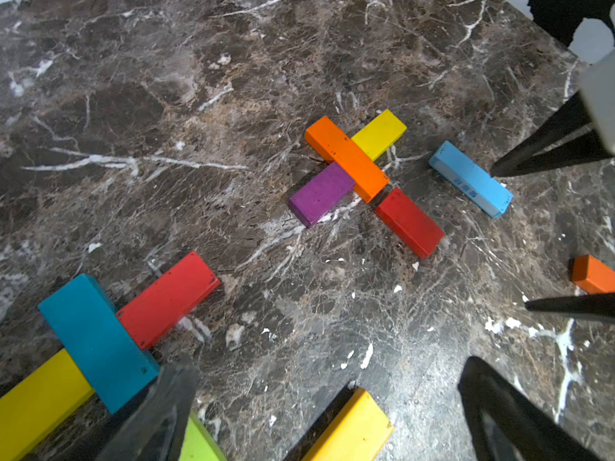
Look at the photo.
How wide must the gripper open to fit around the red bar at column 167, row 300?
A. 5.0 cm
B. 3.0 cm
B.

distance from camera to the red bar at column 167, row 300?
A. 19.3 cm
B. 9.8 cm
A.

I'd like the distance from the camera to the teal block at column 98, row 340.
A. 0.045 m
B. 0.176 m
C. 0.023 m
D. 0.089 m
B.

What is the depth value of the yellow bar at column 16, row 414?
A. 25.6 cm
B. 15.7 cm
B.

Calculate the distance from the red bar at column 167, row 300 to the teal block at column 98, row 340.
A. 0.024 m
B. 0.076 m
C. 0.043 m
C.

